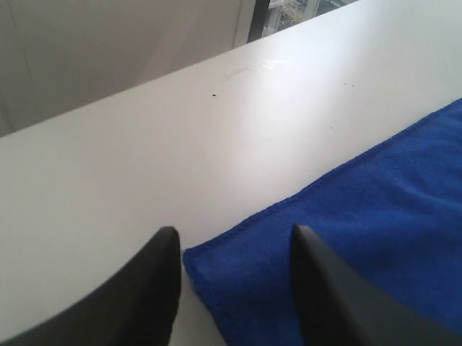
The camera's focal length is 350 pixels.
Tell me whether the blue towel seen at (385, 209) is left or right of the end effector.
Right

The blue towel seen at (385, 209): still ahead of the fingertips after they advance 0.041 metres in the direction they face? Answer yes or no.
Yes

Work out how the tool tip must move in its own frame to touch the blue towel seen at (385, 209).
Right by 0.098 metres / down by 0.039 metres / forward by 0.101 metres

